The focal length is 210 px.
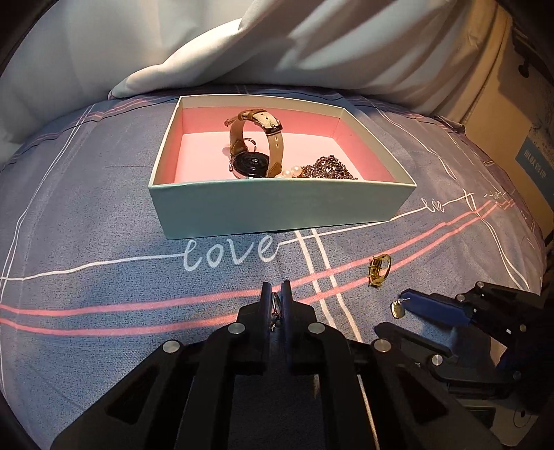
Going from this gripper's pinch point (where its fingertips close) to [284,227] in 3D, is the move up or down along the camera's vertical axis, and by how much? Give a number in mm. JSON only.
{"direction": "up", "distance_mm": 38}

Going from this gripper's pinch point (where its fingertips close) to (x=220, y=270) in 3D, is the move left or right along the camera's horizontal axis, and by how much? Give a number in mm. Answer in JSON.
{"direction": "left", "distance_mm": 34}

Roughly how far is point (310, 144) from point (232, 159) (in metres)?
0.103

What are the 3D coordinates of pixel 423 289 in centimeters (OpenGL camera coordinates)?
(12.1, -4.7, -14.1)

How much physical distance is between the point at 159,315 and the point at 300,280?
3.50 inches

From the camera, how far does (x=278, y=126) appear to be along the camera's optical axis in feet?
0.494

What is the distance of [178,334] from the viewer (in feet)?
0.311

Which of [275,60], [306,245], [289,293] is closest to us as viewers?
[289,293]

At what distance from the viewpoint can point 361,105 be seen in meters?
0.369

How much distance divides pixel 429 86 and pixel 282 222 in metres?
0.646

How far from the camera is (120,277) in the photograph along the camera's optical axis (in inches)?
4.06

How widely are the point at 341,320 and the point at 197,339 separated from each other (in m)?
0.087

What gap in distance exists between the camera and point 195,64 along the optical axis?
0.650 feet

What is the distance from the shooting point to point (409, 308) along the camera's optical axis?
5.06 inches

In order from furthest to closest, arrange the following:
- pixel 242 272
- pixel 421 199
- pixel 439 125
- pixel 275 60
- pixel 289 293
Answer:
pixel 439 125 > pixel 275 60 > pixel 421 199 > pixel 242 272 > pixel 289 293

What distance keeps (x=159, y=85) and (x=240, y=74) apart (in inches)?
5.52

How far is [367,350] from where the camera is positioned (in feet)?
0.224

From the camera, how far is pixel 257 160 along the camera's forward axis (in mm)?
185

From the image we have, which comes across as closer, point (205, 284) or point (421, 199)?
point (205, 284)

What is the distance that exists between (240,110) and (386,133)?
0.223 metres

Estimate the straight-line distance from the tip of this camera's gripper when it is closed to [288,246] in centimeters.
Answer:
3.2

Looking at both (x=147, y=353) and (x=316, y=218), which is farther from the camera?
(x=316, y=218)

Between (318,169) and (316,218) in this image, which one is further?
(318,169)

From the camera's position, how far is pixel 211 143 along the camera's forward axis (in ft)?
0.668

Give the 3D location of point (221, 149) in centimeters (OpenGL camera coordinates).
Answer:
(-5.6, 8.5, -19.9)

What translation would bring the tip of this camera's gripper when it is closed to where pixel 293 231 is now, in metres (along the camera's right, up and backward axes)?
(0.012, 0.036, -0.027)

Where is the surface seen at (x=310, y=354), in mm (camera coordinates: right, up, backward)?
(12, -44, -68)
